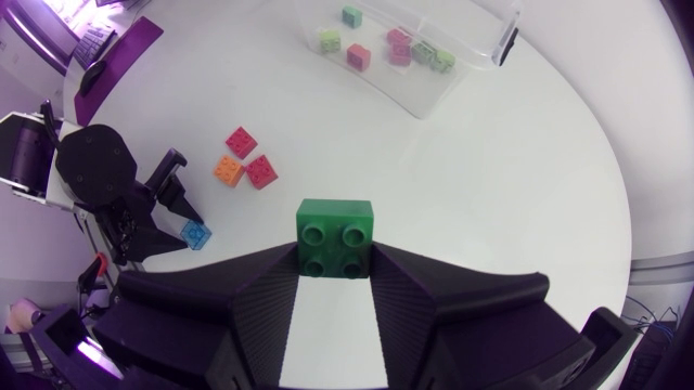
(1) Which object has the greater depth, point 313,282 or the green brick at 337,235? Format: JSON
Solution: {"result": "point 313,282"}
(2) Which is further off, point 246,28 or point 372,105? Format: JSON
Solution: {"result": "point 246,28"}
(3) what depth is the container at 476,49 at
Report lengths in cm. Format: JSON
Solution: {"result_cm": 15.6}
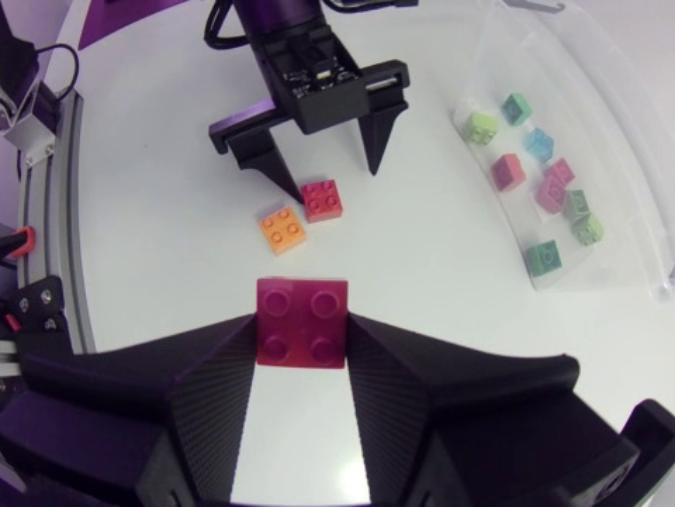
(4) Which object has the greater depth, point 148,200 or the dark red duplo brick at 301,323? Format: JSON
Solution: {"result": "point 148,200"}
(5) Which is further off, point 371,288 or point 256,358? Format: JSON
Solution: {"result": "point 371,288"}
(6) what depth is point 398,152 at
Report lengths in cm. Format: JSON
Solution: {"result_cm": 32.4}
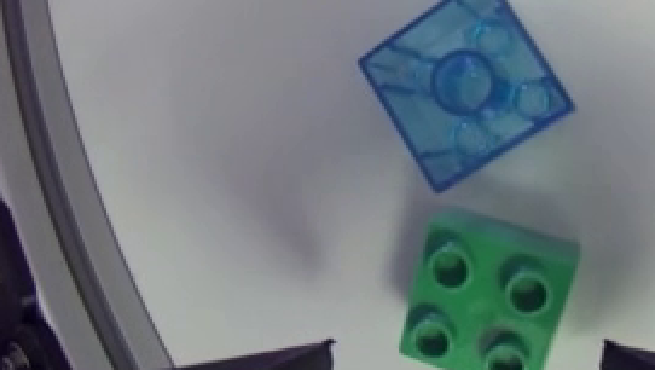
(7) Which object has the greater depth, point 419,6 or the blue brick at 465,81? Format: JSON
Solution: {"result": "point 419,6"}
(8) Which is further off, point 286,305 or point 605,356? Format: JSON
Solution: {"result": "point 286,305"}
(9) what depth is the green brick at 494,301 at
Report lengths in cm. Format: JSON
Solution: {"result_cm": 10.4}
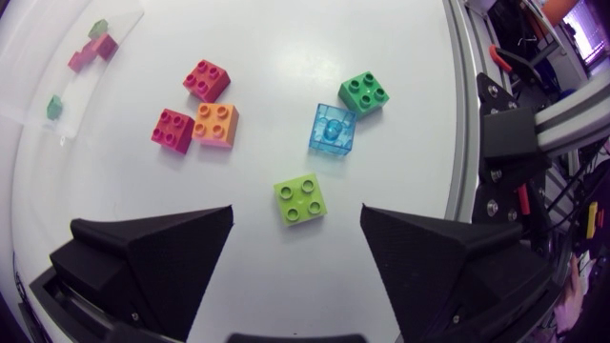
(10) Which is further off, point 479,178 or point 172,60? Format: JSON
Solution: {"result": "point 172,60"}
(11) what depth is the translucent blue brick at 332,131 at
Report lengths in cm. Format: JSON
Solution: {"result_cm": 15.9}
